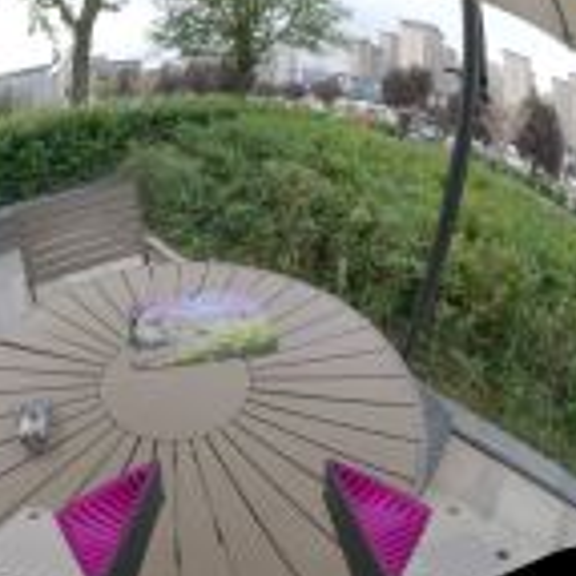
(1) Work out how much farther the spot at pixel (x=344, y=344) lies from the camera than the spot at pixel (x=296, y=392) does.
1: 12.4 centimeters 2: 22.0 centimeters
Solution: 1: 12.4 centimeters
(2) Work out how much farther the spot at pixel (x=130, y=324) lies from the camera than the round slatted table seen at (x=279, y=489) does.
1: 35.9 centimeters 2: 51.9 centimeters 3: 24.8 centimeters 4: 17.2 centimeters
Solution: 3: 24.8 centimeters
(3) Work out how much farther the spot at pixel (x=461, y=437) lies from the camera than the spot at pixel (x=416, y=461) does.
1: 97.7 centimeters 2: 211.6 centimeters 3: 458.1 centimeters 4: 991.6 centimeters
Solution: 1: 97.7 centimeters
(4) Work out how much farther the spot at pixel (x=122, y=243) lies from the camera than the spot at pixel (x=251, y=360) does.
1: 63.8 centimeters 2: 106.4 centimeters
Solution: 1: 63.8 centimeters
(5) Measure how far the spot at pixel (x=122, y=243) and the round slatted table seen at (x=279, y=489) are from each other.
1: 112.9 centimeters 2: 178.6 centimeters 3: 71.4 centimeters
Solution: 1: 112.9 centimeters
